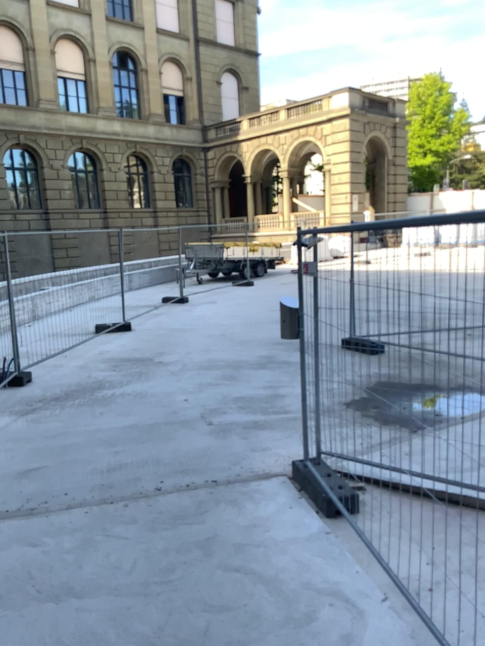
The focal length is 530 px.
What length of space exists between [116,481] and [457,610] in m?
2.61

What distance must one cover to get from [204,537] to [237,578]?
519mm

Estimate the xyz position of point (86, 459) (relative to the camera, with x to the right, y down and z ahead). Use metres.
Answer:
(-1.40, 1.29, 4.77)

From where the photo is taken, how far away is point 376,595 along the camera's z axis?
8.34ft

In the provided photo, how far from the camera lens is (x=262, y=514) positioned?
3.54 m

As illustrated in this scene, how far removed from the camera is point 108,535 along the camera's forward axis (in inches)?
132

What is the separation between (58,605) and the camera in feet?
8.63

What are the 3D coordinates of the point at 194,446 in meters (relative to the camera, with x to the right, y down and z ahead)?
(-0.44, 1.23, 5.00)

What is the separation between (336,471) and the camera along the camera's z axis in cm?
428

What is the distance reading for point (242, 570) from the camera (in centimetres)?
285

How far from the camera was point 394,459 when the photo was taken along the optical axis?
4.39 metres

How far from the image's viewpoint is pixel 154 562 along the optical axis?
2988 millimetres

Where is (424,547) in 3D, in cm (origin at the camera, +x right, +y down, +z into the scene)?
(112, 141, 324)

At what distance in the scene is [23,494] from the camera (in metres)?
4.06
